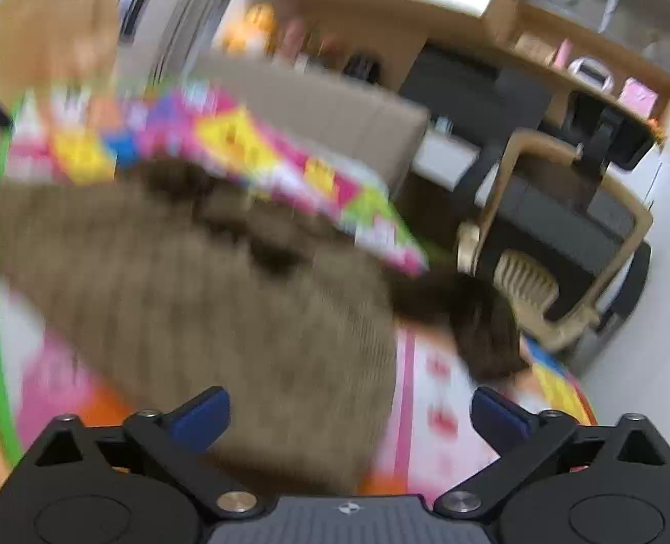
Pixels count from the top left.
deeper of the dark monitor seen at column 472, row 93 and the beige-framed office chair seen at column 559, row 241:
dark monitor
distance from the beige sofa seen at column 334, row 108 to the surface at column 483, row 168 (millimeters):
744
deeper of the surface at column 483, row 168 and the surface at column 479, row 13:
surface at column 479, row 13
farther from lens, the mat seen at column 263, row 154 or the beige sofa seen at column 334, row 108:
beige sofa
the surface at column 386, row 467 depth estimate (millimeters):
212
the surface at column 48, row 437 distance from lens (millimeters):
64
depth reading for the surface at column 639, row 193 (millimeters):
1105
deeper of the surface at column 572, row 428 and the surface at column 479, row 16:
surface at column 479, row 16
